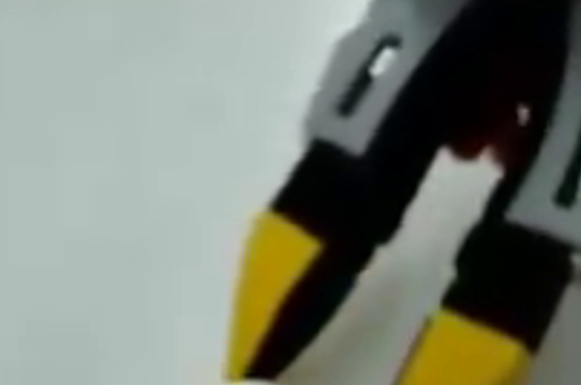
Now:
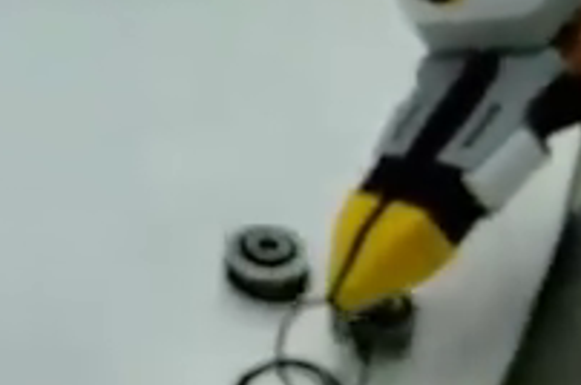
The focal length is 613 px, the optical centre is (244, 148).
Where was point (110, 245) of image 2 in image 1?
out of view
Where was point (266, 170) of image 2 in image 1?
[179, 235]
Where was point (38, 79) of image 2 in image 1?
out of view
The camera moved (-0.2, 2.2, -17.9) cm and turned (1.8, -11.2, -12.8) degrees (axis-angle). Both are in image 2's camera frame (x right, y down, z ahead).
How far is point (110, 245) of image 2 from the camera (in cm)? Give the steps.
Match in image 1: out of view, so can't triangulate
Estimated depth: about 32.0 cm
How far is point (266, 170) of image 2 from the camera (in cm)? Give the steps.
Match in image 1: (179, 235)
Lens distortion: small
With the camera's turn undone = (179, 235) rotated by (-1.8, 11.2, 12.8) degrees = (278, 251)
Disparity in y = 251 - 170 = 81 px
Pixels from centre = 251 - 148 = 103 px
Depth = (focal length * move down - pixels from centre * move ahead) / disparity = (613 * 2.2 - 103 * (-17.9)) / 81 = (1348.6 - (-1843.7)) / 81 = 3192.3 / 81 = 39.4 cm
